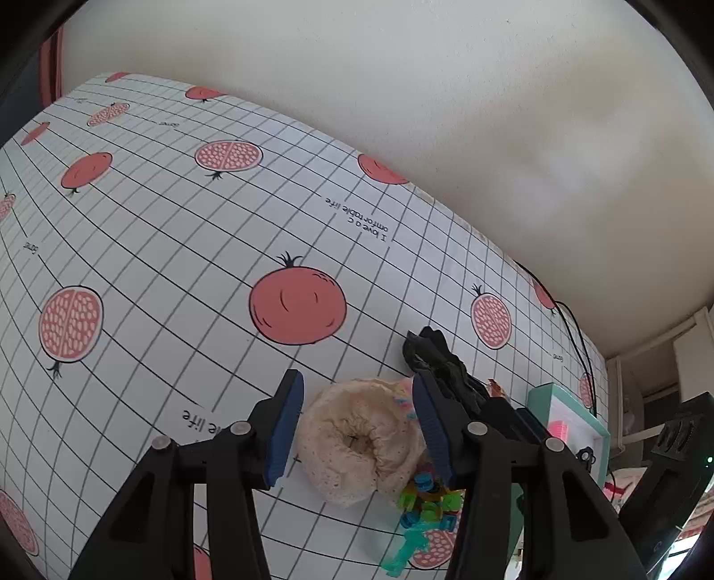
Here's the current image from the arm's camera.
Query: Point to the cream scrunchie.
Result: (x=357, y=442)
